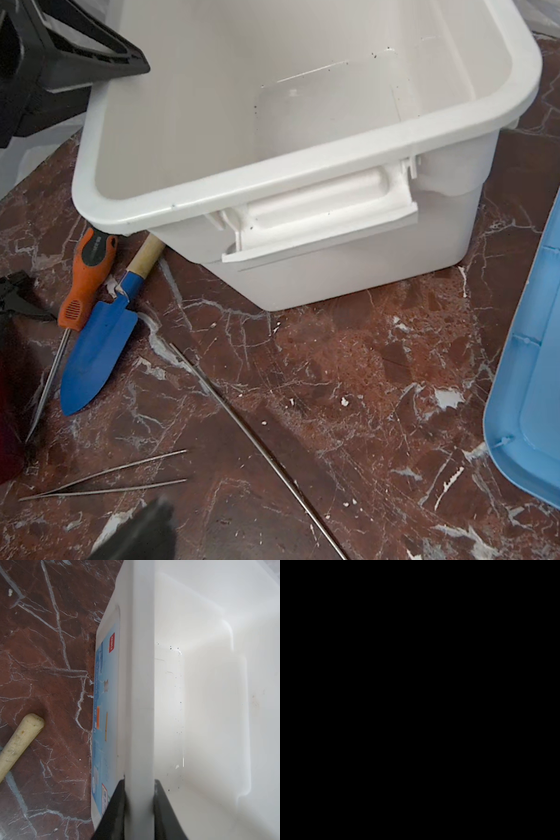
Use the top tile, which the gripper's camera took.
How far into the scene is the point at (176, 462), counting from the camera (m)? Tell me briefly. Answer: The depth of the point at (176, 462) is 0.339 m.
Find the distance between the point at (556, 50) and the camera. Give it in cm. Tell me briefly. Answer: The point at (556, 50) sits 37.3 cm from the camera.
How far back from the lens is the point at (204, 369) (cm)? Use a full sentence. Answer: The camera is separated from the point at (204, 369) by 36.6 cm.
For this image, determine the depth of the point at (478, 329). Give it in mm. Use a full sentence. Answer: From the lens, the point at (478, 329) is about 288 mm away.
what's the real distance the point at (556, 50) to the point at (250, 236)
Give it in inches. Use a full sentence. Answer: The vector from the point at (556, 50) to the point at (250, 236) has a length of 15.4 in.
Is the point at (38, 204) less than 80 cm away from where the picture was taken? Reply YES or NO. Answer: YES
